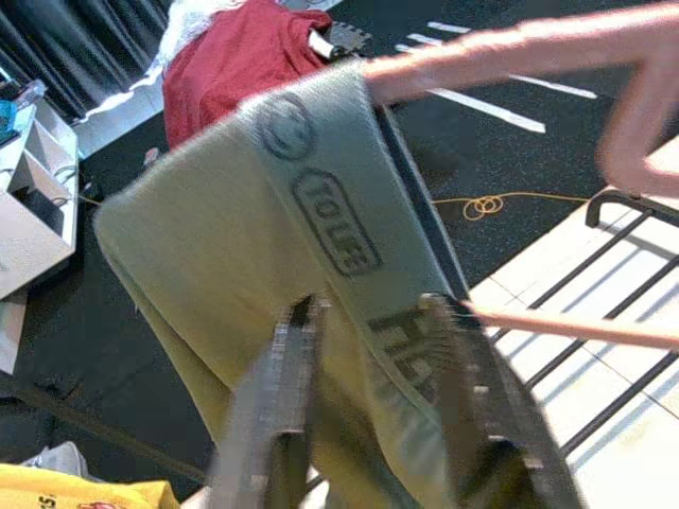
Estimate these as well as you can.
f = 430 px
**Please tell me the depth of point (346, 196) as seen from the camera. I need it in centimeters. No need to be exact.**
13

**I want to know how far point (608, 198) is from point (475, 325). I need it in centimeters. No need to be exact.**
103

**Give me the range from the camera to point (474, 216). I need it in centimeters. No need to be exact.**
115

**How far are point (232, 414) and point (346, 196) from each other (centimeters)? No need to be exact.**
7

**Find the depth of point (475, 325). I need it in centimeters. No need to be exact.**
9

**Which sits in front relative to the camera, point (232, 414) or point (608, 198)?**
point (232, 414)

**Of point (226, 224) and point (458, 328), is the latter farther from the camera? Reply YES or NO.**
NO

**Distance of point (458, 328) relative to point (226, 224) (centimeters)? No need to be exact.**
9

